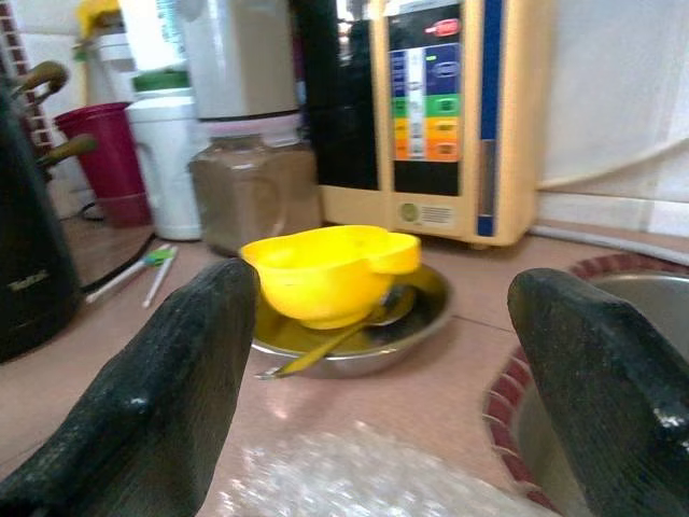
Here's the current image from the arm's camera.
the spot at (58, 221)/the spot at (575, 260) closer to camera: The spot at (58, 221)
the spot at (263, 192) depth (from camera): 421 mm
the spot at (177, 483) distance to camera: 63 mm
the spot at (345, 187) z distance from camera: 465 mm
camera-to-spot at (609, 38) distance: 420 mm
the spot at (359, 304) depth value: 292 mm
